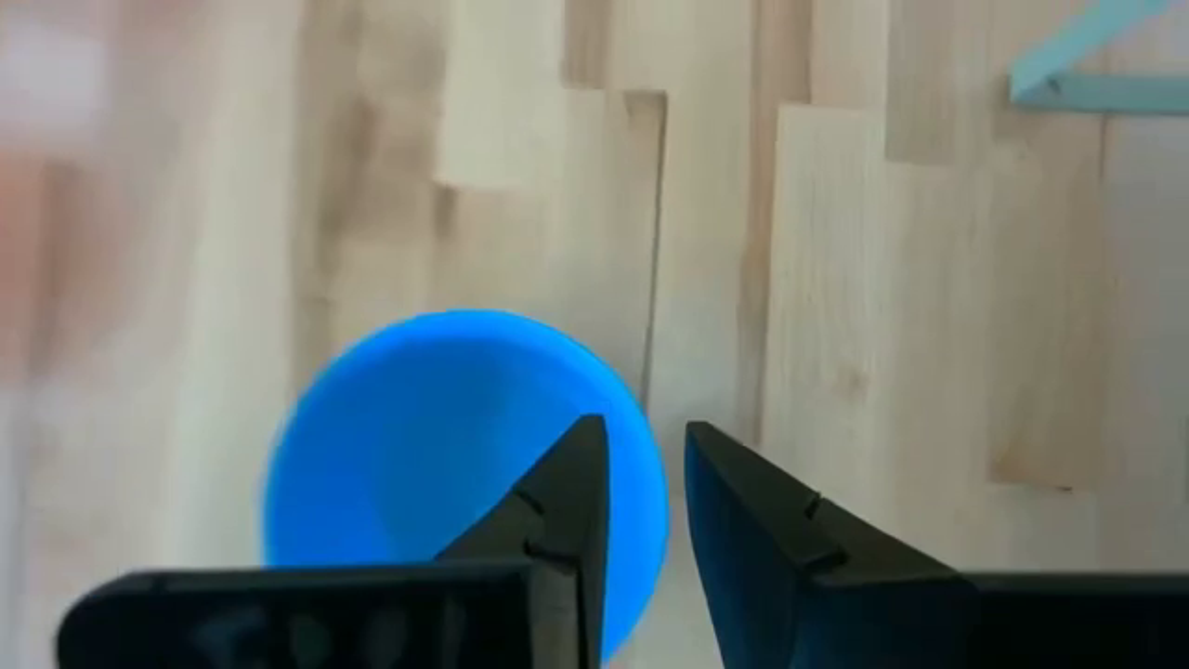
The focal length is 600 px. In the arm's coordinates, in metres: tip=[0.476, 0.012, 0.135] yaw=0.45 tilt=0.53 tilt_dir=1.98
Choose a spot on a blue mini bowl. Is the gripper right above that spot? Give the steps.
Blue mini bowl: pixel (409, 446)
Going straight down, the gripper lands at: (628, 446)
Error right in the image ≈ -0.078 m
Error up in the image ≈ 0.000 m
Image right, in the arm's axes = (cos(yaw), sin(yaw)) = (cos(0.45), sin(0.45)) = (0.900, 0.435)
Image up, in the arm's axes = (-sin(yaw), cos(yaw)) = (-0.435, 0.900)
Move = error right · image right + error up · image up = -0.078 · (0.900, 0.435) + 0.000 · (-0.435, 0.900) = (-0.070, -0.034) m
Goal = tip + move = (0.476, 0.012) + (-0.070, -0.034) = (0.406, -0.022) m
Length of the move = √((-0.070)² + (-0.034)²) = 0.078 m
Lined up (within 0.02 m)? 0.078 ≥ 0.02, so no
